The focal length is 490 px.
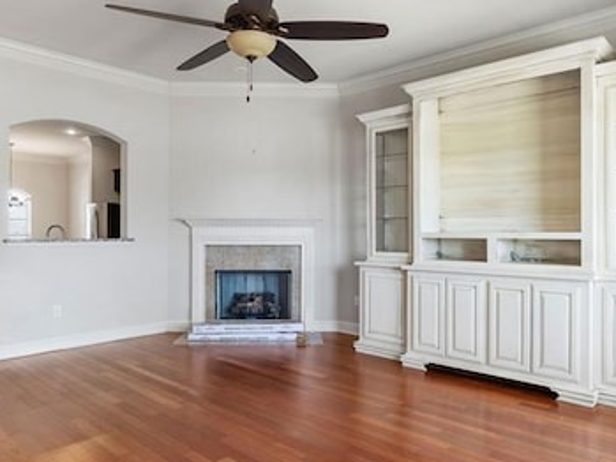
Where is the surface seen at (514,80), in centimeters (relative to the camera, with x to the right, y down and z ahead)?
(164, -120, 386)

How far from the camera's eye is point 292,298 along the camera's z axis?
5800 mm

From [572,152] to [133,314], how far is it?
15.4 feet

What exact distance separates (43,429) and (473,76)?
4.02m

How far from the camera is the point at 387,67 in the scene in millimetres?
5203

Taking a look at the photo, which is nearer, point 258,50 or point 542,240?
point 258,50

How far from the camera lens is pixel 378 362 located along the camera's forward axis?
453 cm

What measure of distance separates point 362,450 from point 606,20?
3.69m

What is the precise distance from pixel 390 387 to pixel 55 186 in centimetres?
1016

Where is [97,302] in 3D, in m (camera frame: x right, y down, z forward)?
(-2.27, 0.77, 5.30)

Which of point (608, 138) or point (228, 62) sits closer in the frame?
point (608, 138)

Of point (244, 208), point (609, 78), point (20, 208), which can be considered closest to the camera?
point (609, 78)

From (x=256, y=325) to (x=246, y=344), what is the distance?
32 centimetres

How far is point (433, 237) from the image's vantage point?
4.45 metres

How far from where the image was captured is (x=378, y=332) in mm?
4819

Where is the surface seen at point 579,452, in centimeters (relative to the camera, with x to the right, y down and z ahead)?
(148, 121, 267)

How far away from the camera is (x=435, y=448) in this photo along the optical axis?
270 centimetres

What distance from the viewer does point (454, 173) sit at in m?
4.56

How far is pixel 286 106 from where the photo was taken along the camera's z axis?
5.86m

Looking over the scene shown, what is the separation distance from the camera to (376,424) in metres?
3.05

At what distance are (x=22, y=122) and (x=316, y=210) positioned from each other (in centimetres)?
320

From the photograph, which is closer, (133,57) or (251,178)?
(133,57)

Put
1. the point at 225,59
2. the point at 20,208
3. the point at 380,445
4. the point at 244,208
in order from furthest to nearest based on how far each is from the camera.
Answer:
1. the point at 20,208
2. the point at 244,208
3. the point at 225,59
4. the point at 380,445
